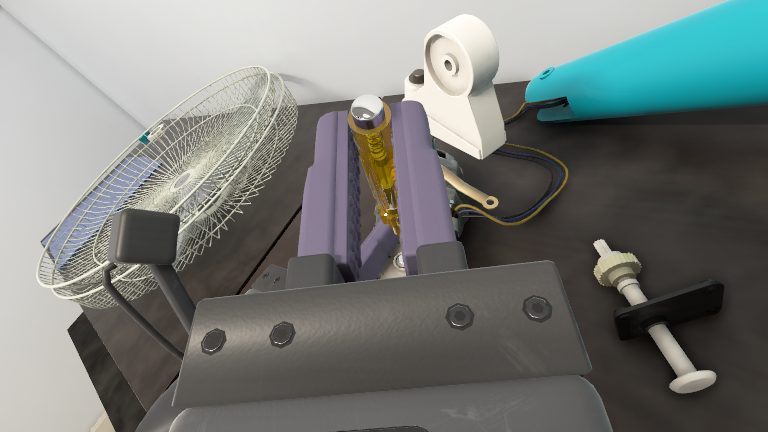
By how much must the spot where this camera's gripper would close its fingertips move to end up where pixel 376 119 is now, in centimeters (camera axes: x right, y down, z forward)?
(0.1, 0.2, -1.6)

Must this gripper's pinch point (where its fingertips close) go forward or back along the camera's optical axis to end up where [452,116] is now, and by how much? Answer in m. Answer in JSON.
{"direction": "forward", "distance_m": 0.123}

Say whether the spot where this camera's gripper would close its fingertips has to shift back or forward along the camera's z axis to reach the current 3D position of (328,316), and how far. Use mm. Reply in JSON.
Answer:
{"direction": "back", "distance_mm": 57}

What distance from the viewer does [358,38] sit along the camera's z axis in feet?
1.744

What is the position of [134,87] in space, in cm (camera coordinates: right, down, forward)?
(-77.3, -39.8, 119.5)

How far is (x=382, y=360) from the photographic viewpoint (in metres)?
0.064

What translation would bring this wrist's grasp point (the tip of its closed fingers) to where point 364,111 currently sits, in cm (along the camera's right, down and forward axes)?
(-0.2, 0.0, -1.7)

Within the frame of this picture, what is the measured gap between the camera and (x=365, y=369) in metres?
0.063

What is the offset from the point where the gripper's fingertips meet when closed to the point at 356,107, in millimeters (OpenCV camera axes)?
(-5, -2, -16)

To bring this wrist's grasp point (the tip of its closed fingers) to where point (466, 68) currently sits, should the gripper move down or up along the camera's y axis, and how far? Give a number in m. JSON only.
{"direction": "up", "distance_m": 0.055}

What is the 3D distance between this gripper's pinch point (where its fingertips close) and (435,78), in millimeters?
137

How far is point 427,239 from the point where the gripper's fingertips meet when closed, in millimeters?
54

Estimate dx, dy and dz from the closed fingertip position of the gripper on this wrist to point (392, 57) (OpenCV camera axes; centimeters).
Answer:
(1.5, -18.7, 40.1)

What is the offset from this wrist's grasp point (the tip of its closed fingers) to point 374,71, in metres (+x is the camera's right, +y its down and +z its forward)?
(-0.011, -0.184, 0.443)

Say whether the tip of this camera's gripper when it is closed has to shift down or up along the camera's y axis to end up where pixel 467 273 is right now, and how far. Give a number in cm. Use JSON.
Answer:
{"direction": "down", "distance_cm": 4.0}

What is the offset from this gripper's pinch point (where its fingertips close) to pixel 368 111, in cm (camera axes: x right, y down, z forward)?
(-0.1, 0.0, -1.7)

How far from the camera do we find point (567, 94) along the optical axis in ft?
1.038
